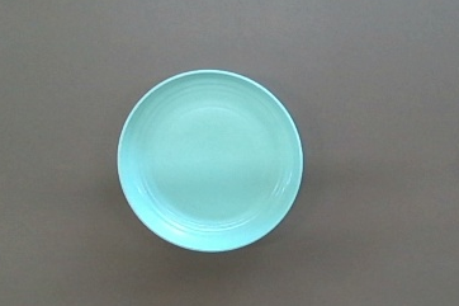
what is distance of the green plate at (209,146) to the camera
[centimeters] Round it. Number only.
54
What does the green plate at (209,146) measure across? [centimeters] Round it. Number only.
20
